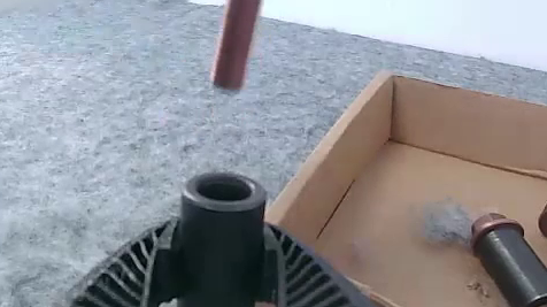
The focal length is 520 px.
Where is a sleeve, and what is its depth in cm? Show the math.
Position in the image: (221, 240)
Edges: (178, 259), (264, 261)
Apparent size = √((264 − 178)² + (261 − 259)²) = 86 px
Actual size ≈ 1.9 cm
Distance from the camera = focal length × actual size ÷ apparent size = 520 × 1.9 ÷ 86 = 11.5 cm
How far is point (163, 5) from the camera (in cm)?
47.5
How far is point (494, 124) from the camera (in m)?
0.249
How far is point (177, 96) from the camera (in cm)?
32.9
